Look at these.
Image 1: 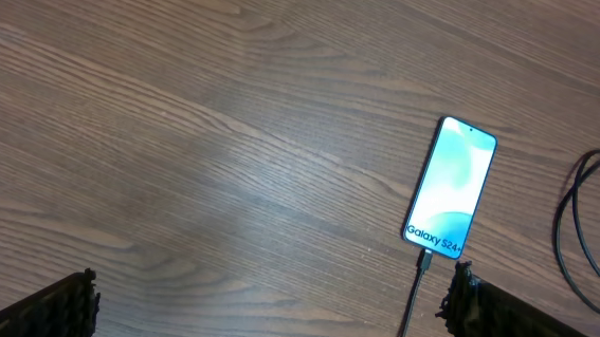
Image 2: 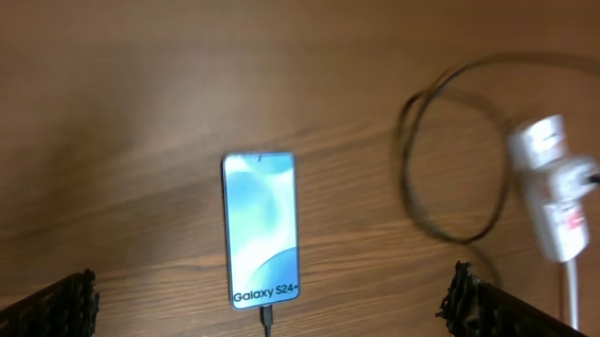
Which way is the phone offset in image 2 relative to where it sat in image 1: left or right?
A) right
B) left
B)
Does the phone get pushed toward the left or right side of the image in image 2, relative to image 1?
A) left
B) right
A)
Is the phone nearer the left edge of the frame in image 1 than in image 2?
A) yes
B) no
B)
